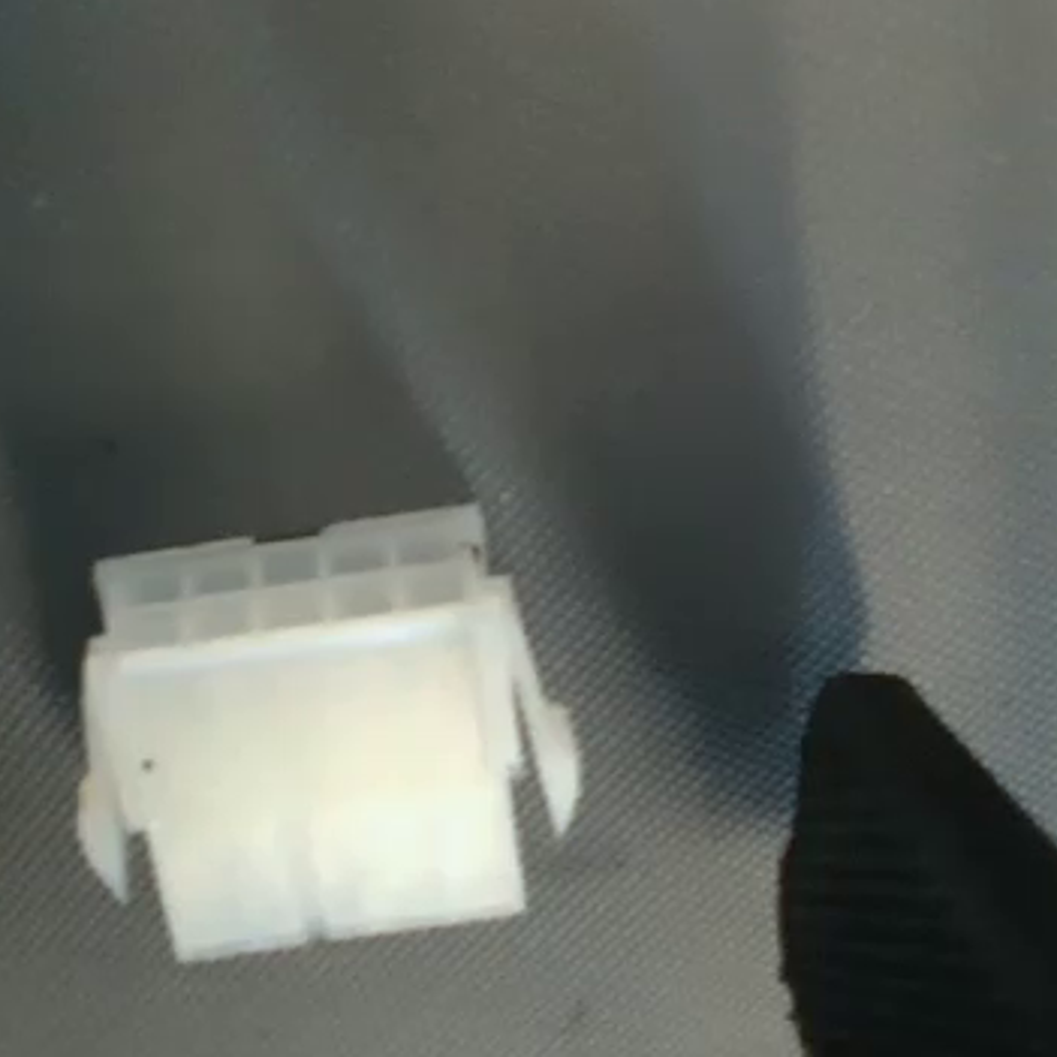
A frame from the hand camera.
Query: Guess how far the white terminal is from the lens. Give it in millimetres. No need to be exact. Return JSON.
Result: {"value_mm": 112}
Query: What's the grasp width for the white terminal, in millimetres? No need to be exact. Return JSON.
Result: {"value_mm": 30}
